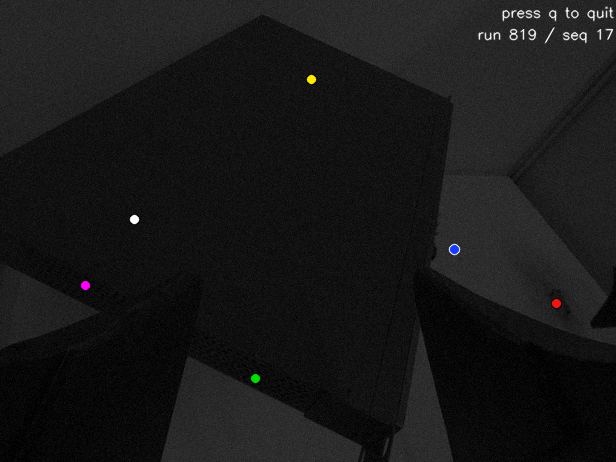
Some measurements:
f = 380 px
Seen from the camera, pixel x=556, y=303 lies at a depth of 30 inches.
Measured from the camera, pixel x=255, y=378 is 9 inches away.
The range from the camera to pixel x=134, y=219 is 10 inches.
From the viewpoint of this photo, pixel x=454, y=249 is 31 inches away.
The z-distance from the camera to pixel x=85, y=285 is 9 inches.
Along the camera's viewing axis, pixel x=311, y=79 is 17 inches out.
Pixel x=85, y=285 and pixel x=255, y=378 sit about 4 inches from each other.
